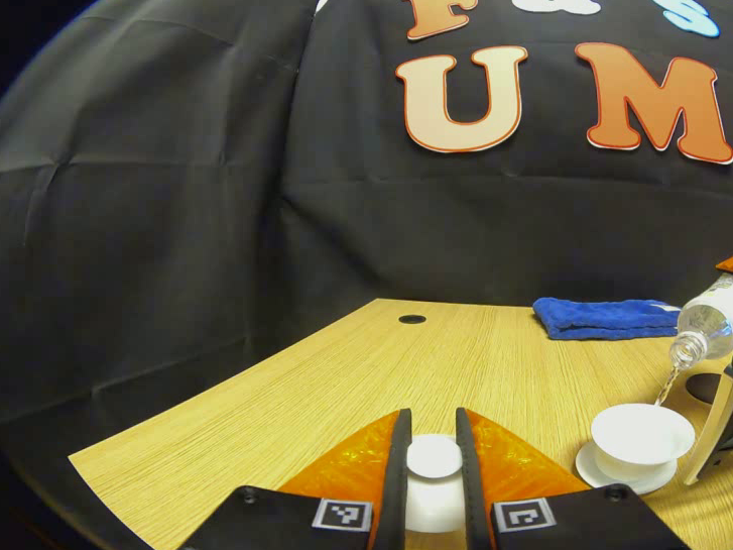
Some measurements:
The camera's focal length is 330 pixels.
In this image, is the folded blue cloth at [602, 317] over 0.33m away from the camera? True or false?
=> true
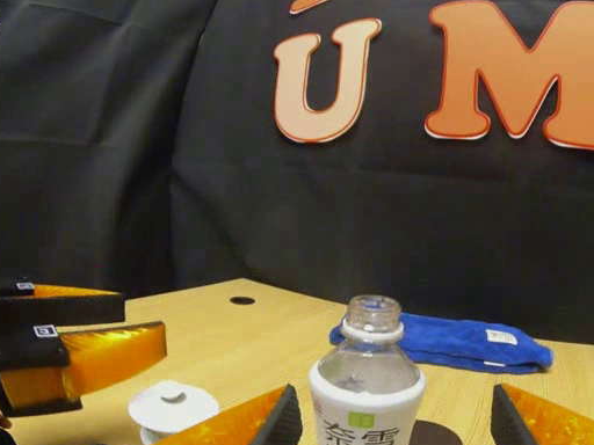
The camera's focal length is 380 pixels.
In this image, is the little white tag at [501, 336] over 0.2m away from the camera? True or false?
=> true
